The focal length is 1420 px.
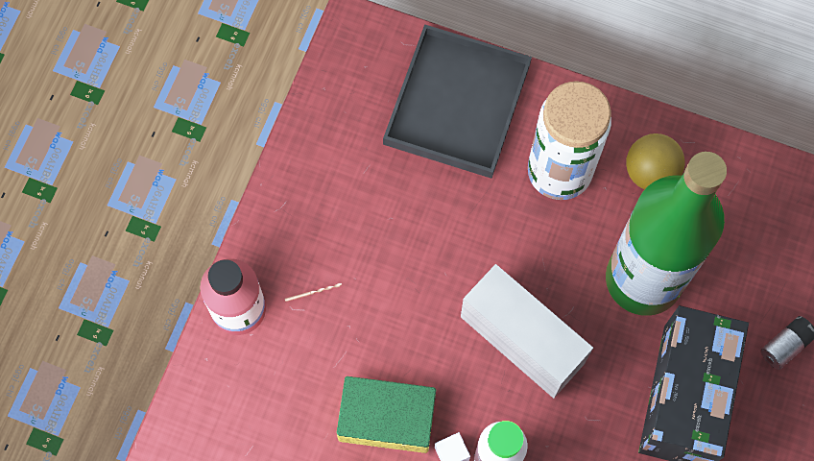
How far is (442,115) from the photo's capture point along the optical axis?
4.715ft

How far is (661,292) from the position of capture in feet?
4.25

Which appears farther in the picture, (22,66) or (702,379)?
(22,66)

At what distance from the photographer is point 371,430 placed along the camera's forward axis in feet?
4.27

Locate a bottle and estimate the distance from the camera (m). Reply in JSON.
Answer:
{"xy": [233, 296], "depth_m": 1.281}

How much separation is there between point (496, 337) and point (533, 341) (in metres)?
0.04

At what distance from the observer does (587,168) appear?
1.34 m

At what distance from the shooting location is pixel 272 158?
1425mm

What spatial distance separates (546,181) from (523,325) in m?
0.15

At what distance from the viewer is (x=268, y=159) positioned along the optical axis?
1425 mm

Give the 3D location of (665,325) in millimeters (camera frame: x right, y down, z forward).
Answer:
(248, 91, 1363)

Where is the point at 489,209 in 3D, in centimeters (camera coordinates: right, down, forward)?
(8.1, -2.0, 140.9)

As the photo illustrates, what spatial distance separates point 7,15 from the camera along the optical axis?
239.9 centimetres

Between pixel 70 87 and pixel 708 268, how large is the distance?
1.32 metres

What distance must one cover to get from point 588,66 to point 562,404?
47.8cm

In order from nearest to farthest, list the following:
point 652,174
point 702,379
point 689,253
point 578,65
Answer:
point 689,253, point 702,379, point 652,174, point 578,65

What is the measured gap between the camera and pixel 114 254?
2269 mm
